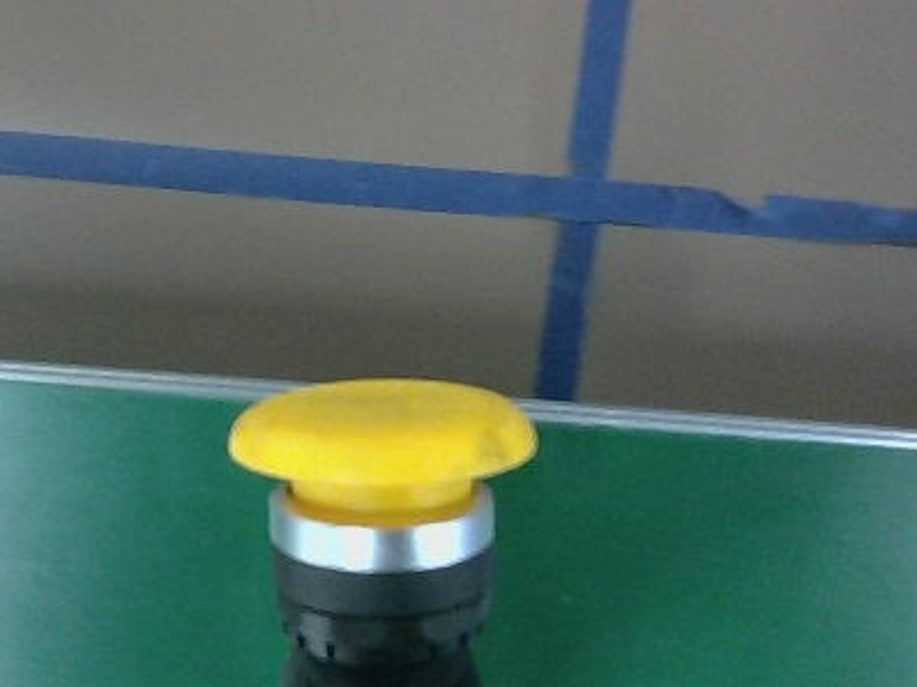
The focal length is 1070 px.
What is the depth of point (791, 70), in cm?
24.5
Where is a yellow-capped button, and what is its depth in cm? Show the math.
Position in the image: (374, 448)
Edge pixels: (231, 451), (533, 451)
Apparent span = 533 - 231 = 302 px
Physical span ~ 4.1 cm
Depth = focal length * physical span / apparent span = 1070 * 4.1 / 302 = 14.5 cm
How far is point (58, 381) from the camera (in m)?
0.185
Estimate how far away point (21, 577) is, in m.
0.190
